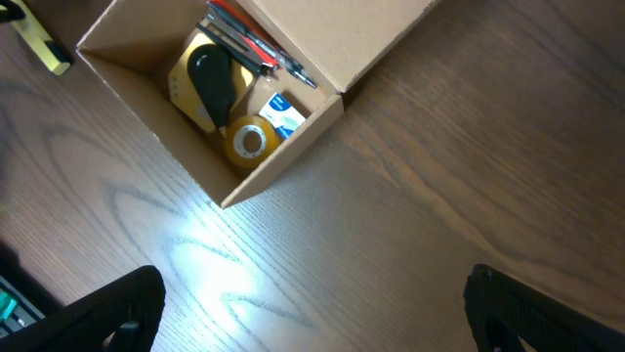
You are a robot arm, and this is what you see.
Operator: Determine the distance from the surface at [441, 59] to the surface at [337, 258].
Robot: 23.7 cm.
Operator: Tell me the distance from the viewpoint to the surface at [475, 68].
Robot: 31.8 cm.
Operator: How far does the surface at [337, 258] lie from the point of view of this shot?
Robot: 35.0 cm.
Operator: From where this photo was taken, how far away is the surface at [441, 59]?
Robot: 32.2 cm.
